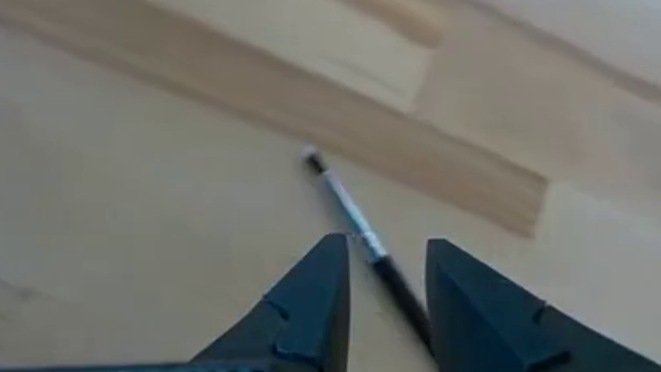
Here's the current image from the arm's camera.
viewer distance to the spot at pixel column 130, row 209	14.5 centimetres
measured distance the thin dark makeup brush at column 345, row 202 to the spot at pixel column 75, row 304	7.8 centimetres
the thin dark makeup brush at column 345, row 202 depth (from camera)	15.6 centimetres
camera depth of the spot at pixel column 396, row 253	15.7 centimetres
camera range to the spot at pixel column 34, row 240	14.0 centimetres
